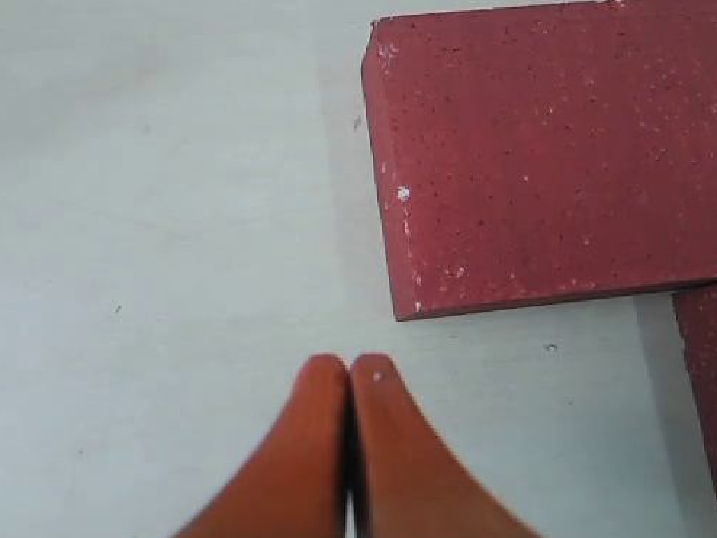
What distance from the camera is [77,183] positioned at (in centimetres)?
30.4

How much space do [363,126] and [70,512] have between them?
20.0cm

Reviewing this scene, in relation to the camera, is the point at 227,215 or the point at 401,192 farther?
the point at 227,215

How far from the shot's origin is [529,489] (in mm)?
308

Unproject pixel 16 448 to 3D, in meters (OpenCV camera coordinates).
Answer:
(-0.134, 0.070, 0.285)

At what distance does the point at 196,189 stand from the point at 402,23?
0.370 ft

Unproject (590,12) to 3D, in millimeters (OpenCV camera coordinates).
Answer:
(95, -106, 293)

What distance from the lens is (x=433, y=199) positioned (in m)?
0.271

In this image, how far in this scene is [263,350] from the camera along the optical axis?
0.303 metres

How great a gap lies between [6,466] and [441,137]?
0.698ft

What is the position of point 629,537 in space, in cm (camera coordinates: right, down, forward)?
(11.2, 11.1, 31.0)

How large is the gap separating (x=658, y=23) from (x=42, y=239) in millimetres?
272

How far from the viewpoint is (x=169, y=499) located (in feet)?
0.950

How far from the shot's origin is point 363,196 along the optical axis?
1.046 feet

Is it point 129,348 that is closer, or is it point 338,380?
point 338,380

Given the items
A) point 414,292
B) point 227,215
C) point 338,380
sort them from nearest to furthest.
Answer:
point 338,380, point 414,292, point 227,215

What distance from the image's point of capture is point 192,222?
308 mm

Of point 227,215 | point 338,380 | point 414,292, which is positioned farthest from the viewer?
point 227,215

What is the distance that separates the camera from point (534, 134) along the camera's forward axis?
0.921ft

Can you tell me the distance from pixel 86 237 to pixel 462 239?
0.158 m

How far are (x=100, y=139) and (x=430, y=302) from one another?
6.35 inches

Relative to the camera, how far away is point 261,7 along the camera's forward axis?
0.328m

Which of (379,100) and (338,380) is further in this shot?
(379,100)
